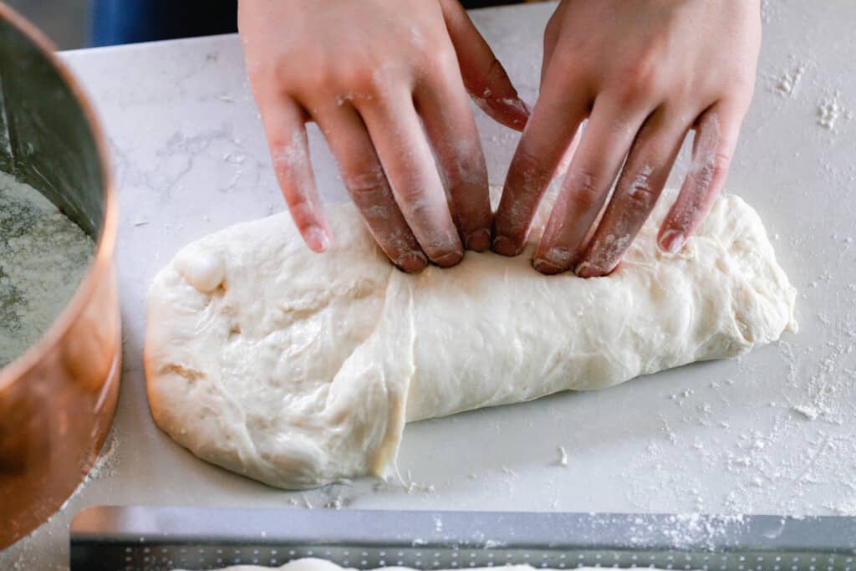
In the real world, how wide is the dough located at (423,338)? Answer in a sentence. My estimate is 0.105 metres.
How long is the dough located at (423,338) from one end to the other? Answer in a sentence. I make the dough located at (423,338) about 0.300 metres.
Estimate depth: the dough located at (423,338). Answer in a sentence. It's 0.618 metres away.
